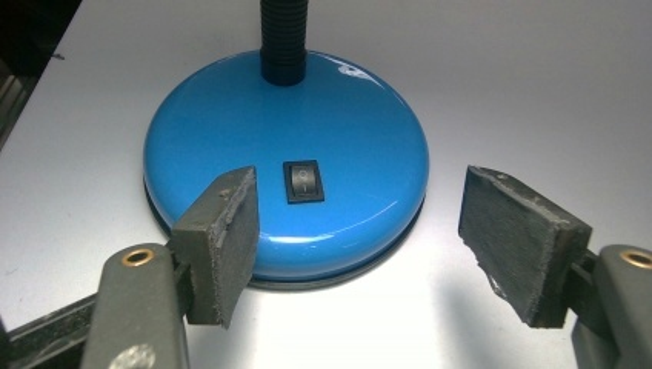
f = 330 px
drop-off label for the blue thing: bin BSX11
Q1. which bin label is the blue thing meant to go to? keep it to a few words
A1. bin BSX11

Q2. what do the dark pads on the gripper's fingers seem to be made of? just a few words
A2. foam or rubber

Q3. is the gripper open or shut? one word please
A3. open

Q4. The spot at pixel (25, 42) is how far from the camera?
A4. ~111.6 cm

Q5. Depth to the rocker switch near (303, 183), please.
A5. ~13.9 cm

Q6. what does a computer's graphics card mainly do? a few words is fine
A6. renders images for the display

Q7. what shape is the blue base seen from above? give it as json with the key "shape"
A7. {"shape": "round"}

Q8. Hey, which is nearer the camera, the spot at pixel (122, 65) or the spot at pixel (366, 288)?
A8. the spot at pixel (366, 288)

